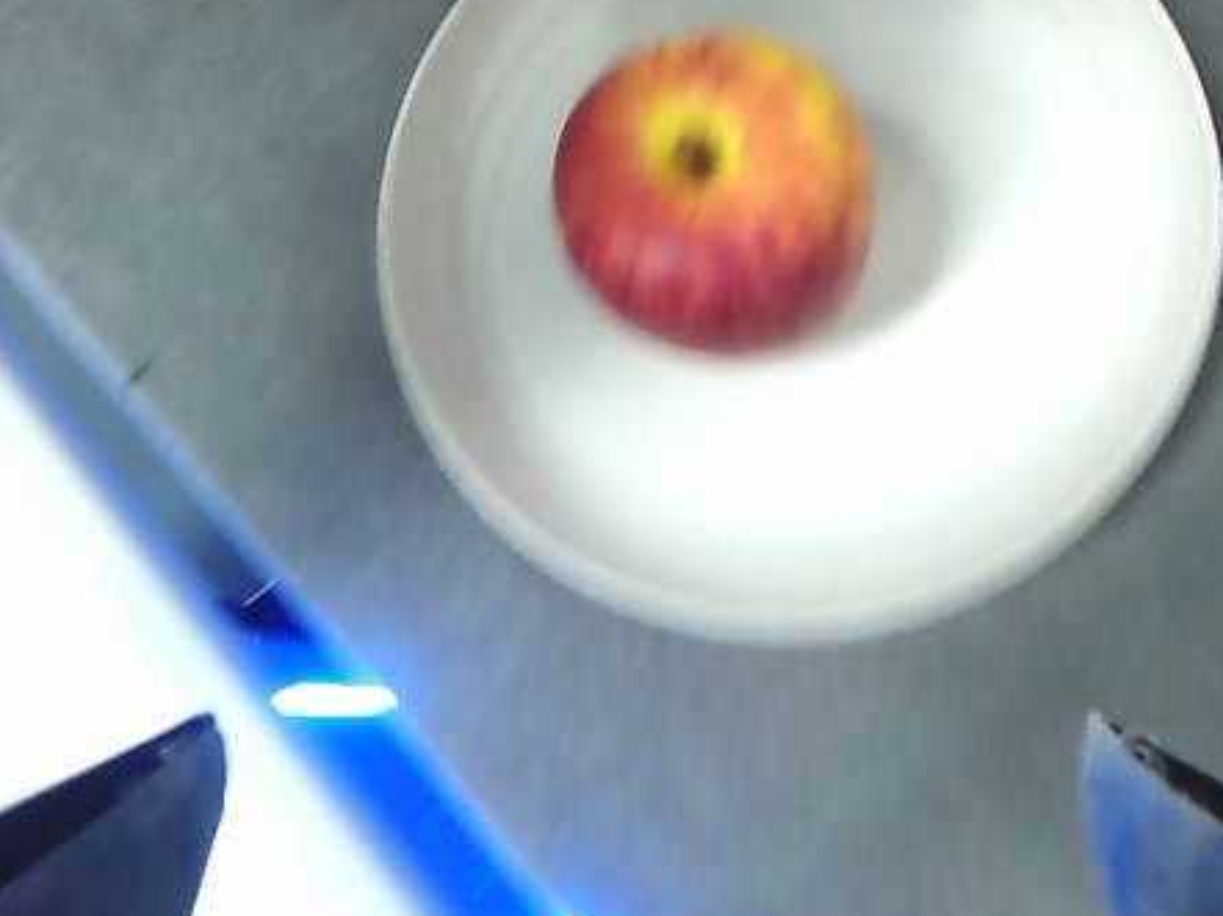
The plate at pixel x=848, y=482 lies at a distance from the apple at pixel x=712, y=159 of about 9.2 cm.
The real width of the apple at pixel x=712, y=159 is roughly 6.7 cm.
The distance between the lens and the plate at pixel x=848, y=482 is 30.9 cm.
